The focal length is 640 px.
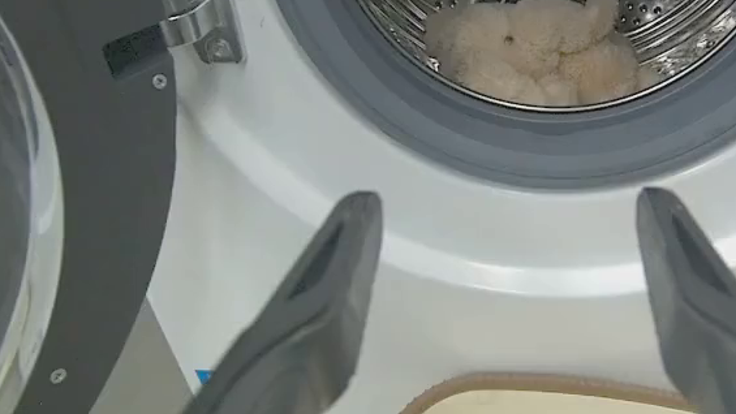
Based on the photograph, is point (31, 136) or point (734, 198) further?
point (734, 198)

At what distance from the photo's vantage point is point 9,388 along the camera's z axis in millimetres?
258

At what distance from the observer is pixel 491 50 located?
1.700ft

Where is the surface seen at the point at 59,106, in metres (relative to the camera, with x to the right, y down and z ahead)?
(-0.135, -0.046, 0.320)

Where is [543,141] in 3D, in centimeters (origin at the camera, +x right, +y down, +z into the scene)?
(11.7, -4.5, 42.0)

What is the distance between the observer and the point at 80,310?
1.177ft

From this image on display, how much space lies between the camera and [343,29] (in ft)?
1.268

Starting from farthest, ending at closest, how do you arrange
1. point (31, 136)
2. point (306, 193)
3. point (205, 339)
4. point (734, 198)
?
point (205, 339) > point (306, 193) > point (734, 198) > point (31, 136)

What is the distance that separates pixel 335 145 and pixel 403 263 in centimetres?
9.6

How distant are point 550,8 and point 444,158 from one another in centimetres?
20.4

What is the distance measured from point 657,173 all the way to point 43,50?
0.332 m

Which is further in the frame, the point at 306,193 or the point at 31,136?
the point at 306,193

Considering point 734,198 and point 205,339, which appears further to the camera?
point 205,339

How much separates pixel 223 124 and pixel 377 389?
0.820 ft

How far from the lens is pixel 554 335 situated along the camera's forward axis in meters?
0.461

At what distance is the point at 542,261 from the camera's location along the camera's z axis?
443 mm

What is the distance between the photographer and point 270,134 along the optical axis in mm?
435

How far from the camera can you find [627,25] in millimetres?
539

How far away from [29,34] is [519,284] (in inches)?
12.34

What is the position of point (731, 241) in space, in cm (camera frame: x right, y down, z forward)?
(24.2, 2.6, 39.0)

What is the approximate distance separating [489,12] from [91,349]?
0.376 meters

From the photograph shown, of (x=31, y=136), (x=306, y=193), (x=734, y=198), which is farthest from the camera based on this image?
(x=306, y=193)

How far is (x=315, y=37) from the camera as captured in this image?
1.266ft
